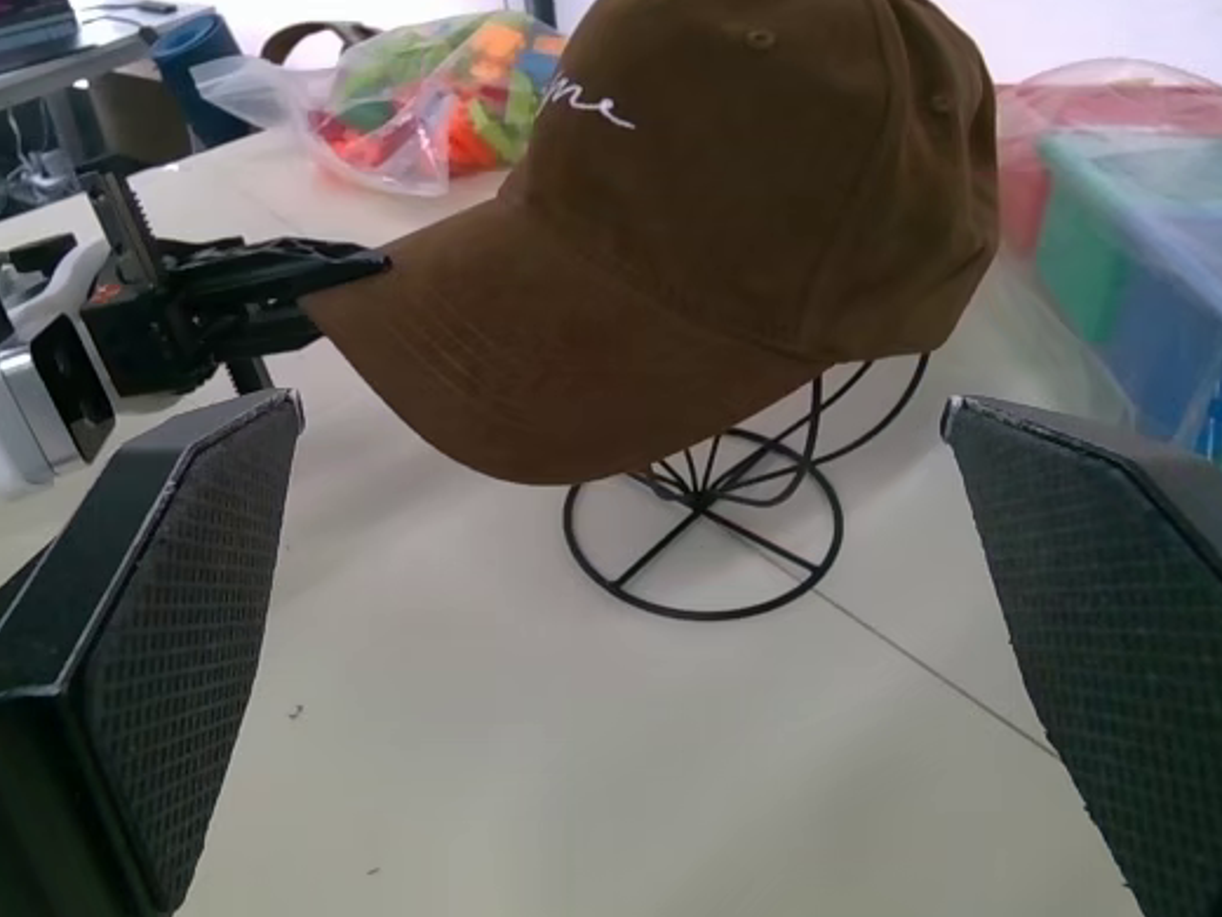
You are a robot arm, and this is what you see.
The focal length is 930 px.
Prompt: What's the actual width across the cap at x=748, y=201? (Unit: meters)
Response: 0.132 meters

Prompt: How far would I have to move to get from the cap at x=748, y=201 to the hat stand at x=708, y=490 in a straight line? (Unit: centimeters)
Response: 17.6 centimeters

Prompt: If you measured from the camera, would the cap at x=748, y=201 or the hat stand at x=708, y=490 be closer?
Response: the cap

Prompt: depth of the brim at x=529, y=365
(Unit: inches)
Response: 11.3 inches

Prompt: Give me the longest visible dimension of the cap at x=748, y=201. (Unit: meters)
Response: 0.202 meters

